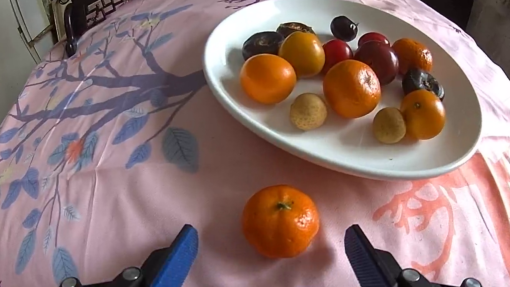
**If the dark cherry at (380, 56) swapped spots with whatever lies at the centre of the frame, would the dark cherry at (380, 56) head right or left?
1) left
2) right**
1)

**Suppose someone stood far beyond both objects, looking straight back toward the camera. Which would be farther from them, the fruit at (279, 216) or the dark cherry at (380, 56)?
1) the fruit
2) the dark cherry**
1)

**In image coordinates where y increases downward, which object has the bigger y value: the dark cherry at (380, 56) or the fruit at (279, 216)?
1) the fruit
2) the dark cherry**
1)

**Would the lens need a longer focus distance for the dark cherry at (380, 56) than for the fruit at (279, 216)?
1) yes
2) no**
1)

